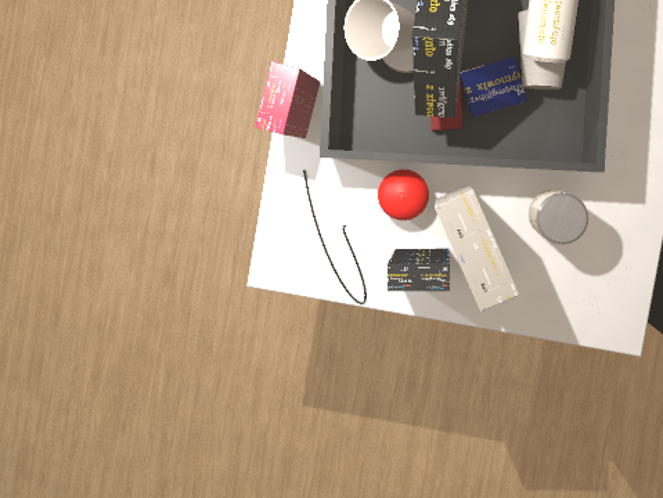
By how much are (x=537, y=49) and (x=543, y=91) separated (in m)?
0.15

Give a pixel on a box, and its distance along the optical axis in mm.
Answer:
(440,20), 950 mm

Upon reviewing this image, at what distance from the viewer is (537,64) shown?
1.10 meters

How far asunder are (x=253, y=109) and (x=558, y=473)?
3.816ft

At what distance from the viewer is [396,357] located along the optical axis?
6.423 feet

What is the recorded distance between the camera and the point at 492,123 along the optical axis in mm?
1188

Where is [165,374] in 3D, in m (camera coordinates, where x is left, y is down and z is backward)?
(0.407, 0.307, -2.043)

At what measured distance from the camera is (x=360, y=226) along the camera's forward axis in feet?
4.06

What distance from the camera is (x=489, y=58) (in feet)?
3.86

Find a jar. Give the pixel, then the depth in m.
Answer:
[551,20], 1.014 m

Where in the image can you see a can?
(558, 216)

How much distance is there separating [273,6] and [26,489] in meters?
1.35

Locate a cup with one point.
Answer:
(378, 28)

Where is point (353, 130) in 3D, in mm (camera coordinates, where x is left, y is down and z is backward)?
(-34, -184, -1219)

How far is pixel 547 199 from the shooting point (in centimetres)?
108.7

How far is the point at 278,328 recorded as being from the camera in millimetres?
1990

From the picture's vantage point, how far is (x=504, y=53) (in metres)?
1.17

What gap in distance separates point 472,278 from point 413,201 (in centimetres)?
19.2
